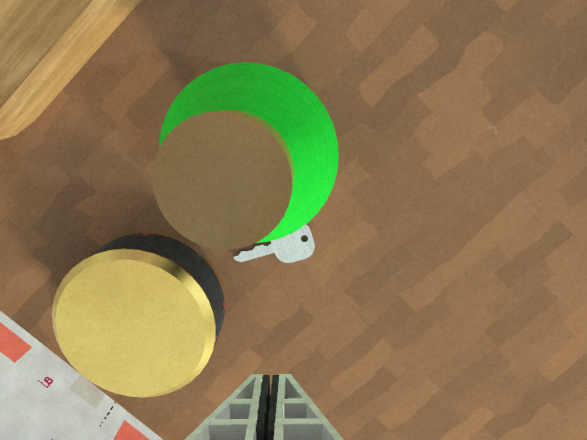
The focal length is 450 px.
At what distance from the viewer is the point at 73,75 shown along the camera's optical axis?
0.229 m

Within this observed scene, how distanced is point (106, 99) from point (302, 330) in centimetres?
16.7

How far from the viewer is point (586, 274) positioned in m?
0.249

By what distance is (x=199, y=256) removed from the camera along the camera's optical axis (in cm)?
24.6

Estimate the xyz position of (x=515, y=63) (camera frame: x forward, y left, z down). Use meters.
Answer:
(0.221, -0.110, -0.078)

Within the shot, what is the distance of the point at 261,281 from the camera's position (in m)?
0.256

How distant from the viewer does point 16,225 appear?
0.252 m

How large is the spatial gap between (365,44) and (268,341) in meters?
0.173

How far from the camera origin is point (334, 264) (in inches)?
9.91

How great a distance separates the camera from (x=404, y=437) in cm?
28.1

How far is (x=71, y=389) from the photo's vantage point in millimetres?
633

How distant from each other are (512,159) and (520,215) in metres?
0.032

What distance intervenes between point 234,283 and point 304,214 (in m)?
0.134

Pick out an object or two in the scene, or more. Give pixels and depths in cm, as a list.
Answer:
- can (139, 315): 22.5 cm
- key (283, 247): 24.7 cm
- bottle (241, 159): 9.4 cm

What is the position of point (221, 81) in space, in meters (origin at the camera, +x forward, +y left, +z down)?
(0.123, 0.020, -0.038)
